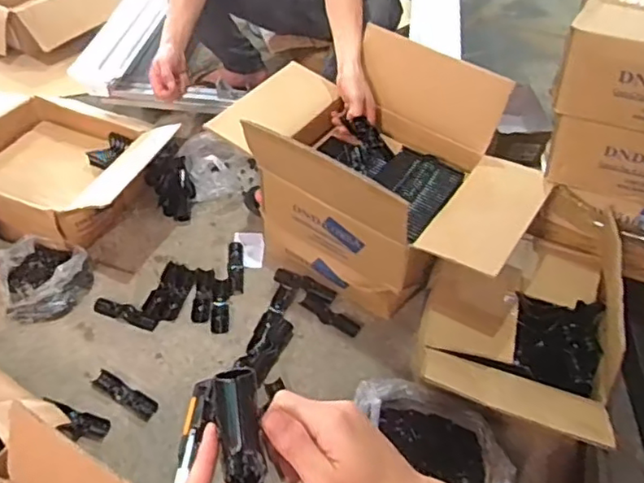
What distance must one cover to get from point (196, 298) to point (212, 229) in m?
0.192

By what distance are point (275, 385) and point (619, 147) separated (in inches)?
26.61

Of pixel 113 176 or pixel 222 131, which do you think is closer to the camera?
pixel 222 131

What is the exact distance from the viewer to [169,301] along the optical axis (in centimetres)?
116.3

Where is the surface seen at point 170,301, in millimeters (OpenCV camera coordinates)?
(-293, 115, 1163)

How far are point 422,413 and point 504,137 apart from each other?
73.1 cm

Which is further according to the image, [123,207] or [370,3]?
[123,207]

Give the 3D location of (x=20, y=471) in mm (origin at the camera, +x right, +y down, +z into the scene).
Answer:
(-387, 295, 776)

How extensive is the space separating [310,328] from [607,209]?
55.4cm

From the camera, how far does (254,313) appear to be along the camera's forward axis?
3.768ft

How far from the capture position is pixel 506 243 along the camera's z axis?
928mm

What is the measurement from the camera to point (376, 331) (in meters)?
1.149

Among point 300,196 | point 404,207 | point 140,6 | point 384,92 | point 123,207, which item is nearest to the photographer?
point 404,207

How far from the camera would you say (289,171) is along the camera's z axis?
98.6 cm

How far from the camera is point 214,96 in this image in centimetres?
134.7

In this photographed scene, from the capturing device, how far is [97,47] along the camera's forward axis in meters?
1.409

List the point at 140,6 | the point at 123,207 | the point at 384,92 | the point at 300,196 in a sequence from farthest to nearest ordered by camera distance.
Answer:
1. the point at 140,6
2. the point at 123,207
3. the point at 384,92
4. the point at 300,196

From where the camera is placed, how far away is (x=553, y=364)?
0.942 meters

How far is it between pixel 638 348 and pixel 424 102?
0.581m

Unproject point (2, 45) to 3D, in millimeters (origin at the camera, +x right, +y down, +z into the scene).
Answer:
(-907, -558, 1711)

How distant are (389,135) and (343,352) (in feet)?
1.394

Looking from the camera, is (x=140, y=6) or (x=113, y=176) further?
(x=140, y=6)

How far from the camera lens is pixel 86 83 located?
54.65 inches
